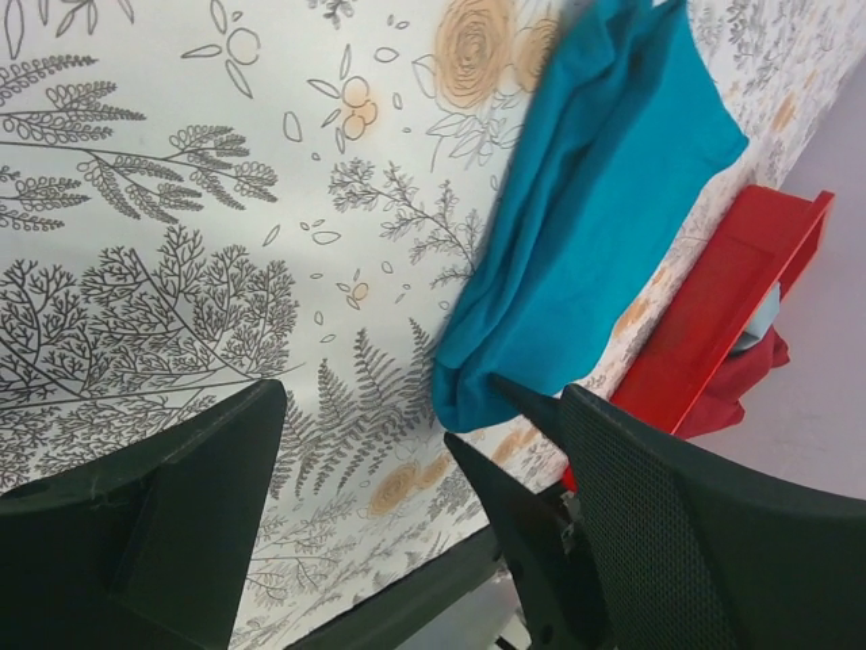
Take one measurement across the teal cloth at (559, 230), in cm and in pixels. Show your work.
True size ≈ 20.4 cm
Edge pixels: (435, 410), (692, 39)
Size in pixels = √((692 - 435)² + (410 - 39)²) = 451 px
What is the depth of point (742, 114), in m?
0.427
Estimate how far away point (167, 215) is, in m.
0.131
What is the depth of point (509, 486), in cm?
28.0
